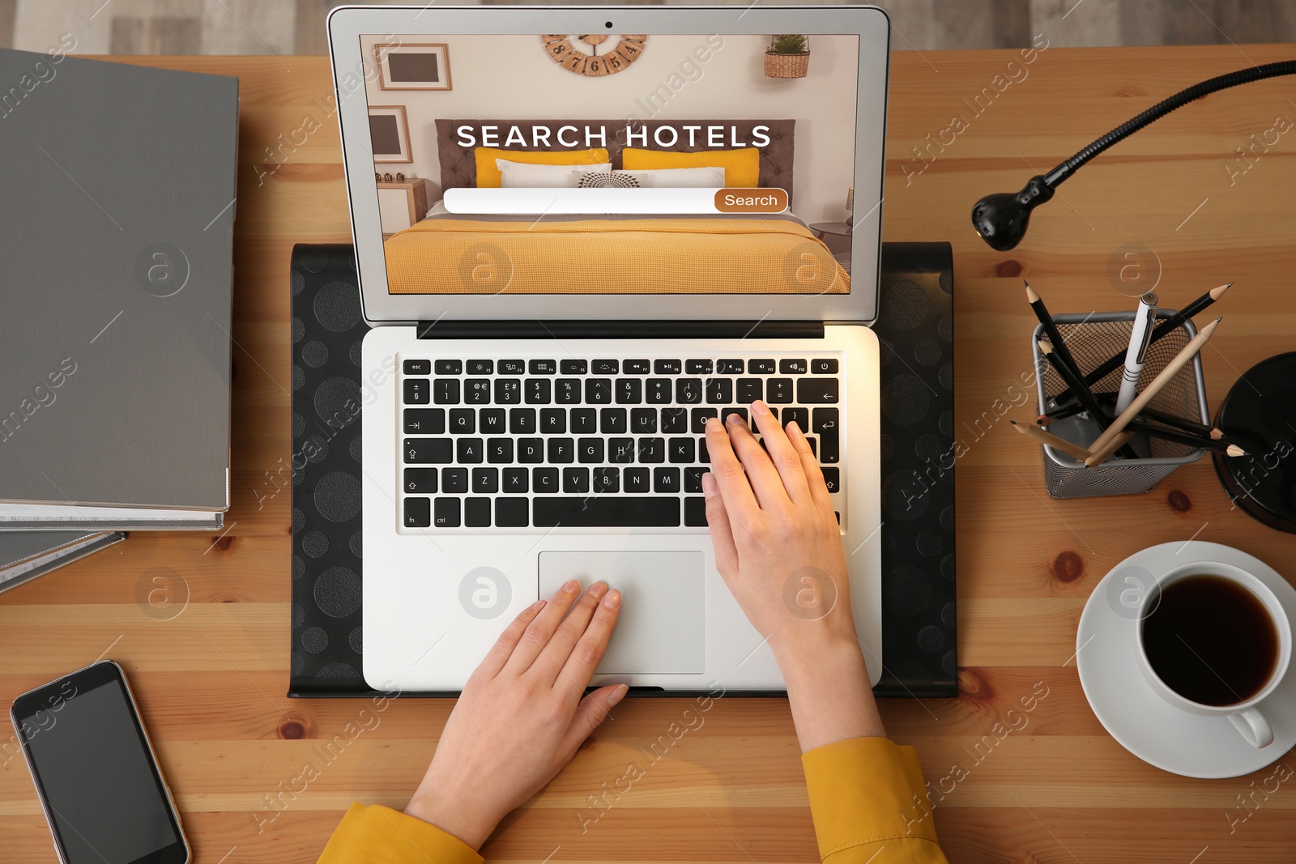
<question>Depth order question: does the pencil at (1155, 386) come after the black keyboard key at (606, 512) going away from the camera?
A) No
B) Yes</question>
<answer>A</answer>
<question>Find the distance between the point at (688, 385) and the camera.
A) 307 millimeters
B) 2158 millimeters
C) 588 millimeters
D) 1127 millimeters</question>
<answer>C</answer>
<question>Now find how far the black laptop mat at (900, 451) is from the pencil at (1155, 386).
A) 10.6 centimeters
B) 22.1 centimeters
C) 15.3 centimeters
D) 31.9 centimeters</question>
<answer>C</answer>
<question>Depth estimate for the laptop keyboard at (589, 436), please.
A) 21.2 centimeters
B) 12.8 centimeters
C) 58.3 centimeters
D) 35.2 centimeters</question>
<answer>C</answer>
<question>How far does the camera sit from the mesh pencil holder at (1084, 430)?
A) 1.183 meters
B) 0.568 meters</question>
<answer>B</answer>
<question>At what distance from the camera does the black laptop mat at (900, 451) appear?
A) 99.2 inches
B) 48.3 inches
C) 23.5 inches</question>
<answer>C</answer>
